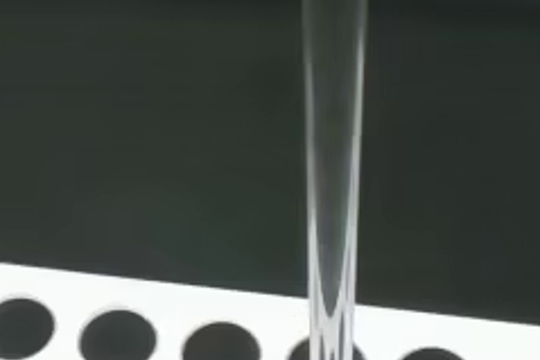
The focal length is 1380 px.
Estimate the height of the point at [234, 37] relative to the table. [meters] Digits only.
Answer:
0.000
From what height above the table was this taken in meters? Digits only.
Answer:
0.412
